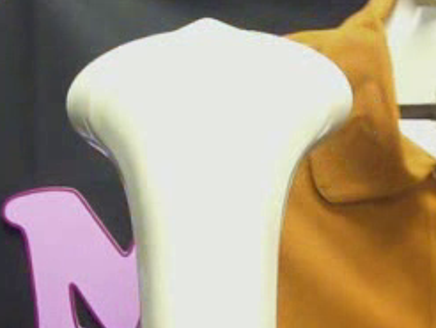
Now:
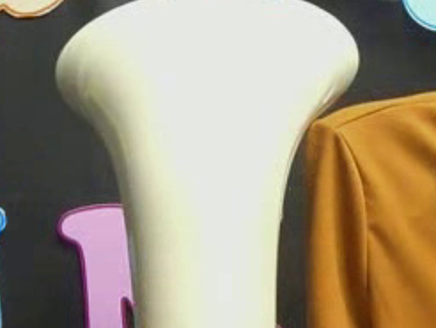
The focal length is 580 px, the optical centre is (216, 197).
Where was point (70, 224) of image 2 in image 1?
[13, 209]
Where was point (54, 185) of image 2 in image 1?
out of view
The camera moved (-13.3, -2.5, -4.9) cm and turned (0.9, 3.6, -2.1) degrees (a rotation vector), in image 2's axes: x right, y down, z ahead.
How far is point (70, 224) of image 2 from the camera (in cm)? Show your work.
Match in image 1: (13, 209)
Lens distortion: too large to triangulate
Estimated depth ≈ 87.7 cm
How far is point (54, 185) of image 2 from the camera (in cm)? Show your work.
Match in image 1: out of view, so can't triangulate
Estimated depth ≈ 87.0 cm
